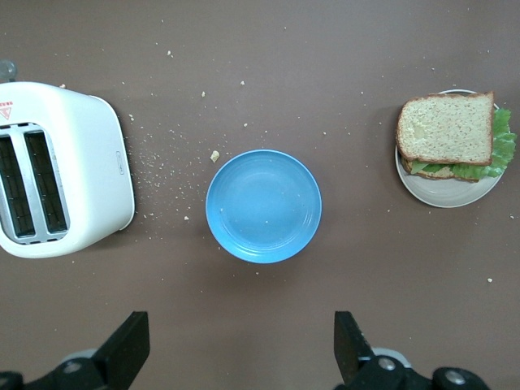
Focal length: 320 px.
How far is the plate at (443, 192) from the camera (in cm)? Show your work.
True size ≈ 15.9 cm
Edges: (398, 171), (484, 195)
Size in pixels = √((484 − 398)² + (195 − 171)²) = 89 px
Distance = focal length × true size ÷ size in pixels = 320 × 15.9 ÷ 89 = 57.2 cm
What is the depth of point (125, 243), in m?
0.570
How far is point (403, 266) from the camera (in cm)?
58.5
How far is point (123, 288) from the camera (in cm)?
58.3
